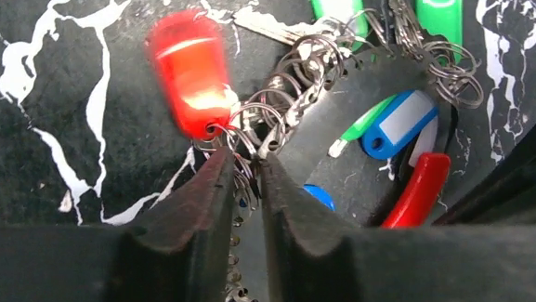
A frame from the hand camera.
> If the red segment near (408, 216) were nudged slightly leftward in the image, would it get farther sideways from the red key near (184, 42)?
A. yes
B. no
B. no
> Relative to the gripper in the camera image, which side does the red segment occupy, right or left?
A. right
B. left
A. right
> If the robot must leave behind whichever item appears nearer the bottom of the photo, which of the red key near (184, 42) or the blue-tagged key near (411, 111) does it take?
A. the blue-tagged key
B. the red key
B. the red key
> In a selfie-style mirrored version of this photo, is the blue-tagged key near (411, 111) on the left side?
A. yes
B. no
A. yes
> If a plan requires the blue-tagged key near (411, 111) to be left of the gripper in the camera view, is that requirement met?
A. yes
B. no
B. no
